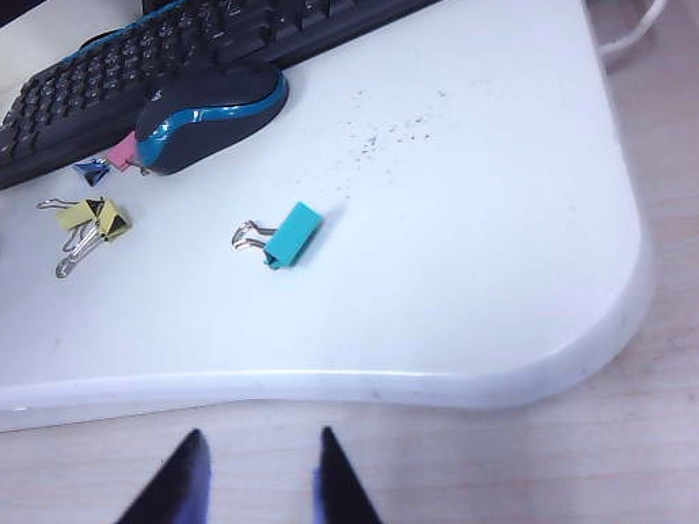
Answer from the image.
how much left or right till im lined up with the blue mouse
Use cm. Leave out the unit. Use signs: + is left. +6.6
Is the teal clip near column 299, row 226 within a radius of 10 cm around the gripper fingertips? no
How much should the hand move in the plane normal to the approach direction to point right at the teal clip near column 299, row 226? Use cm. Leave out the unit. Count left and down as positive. (+0.4, +5.7)
